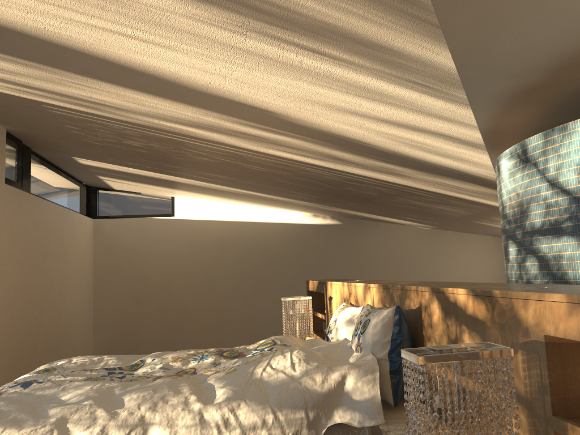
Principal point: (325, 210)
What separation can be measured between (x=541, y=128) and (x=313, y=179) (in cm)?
252

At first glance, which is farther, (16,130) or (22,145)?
(22,145)

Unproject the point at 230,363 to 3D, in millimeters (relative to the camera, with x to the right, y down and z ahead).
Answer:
(-494, 801, 2605)

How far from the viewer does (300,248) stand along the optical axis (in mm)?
7624

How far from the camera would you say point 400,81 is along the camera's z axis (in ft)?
8.62

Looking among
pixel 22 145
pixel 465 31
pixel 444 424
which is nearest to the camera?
pixel 444 424

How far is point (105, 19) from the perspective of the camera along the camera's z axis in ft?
7.51

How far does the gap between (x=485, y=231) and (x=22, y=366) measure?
626 centimetres

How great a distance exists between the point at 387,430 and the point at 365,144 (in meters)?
2.30

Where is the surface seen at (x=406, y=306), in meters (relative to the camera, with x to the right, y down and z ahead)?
(0.39, 0.46, 2.40)

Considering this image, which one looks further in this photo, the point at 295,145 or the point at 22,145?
the point at 22,145

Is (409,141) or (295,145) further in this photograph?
(295,145)

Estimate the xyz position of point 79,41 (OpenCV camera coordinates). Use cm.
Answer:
(-125, -86, 255)

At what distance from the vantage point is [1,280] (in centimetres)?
429

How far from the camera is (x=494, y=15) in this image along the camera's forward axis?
2011mm

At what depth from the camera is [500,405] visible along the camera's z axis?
118 cm

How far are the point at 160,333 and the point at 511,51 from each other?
20.7 feet

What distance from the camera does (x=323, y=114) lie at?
10.7ft

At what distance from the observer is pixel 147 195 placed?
7.41 metres

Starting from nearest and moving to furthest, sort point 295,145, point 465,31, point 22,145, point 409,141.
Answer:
point 465,31 < point 409,141 < point 295,145 < point 22,145

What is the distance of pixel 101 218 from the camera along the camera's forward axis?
7.25 meters

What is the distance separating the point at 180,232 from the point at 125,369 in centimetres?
470

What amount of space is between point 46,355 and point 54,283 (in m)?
0.78
